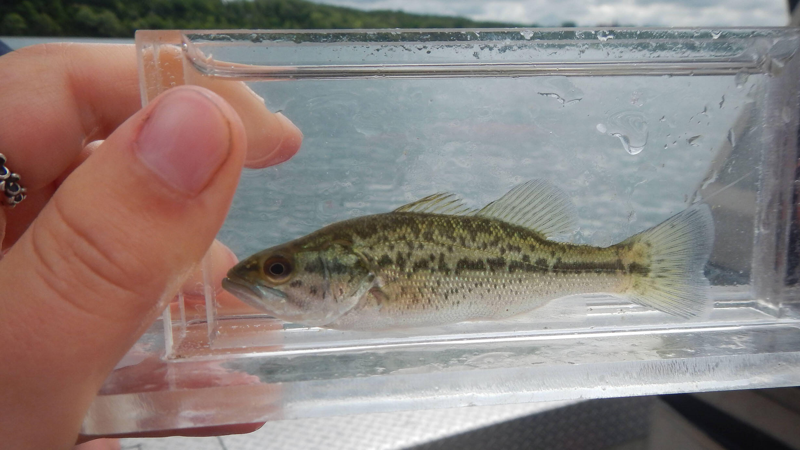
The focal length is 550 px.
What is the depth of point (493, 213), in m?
0.104
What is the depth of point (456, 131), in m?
0.104
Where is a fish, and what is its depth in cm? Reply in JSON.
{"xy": [470, 263], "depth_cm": 9.9}
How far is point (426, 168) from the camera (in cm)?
10.3
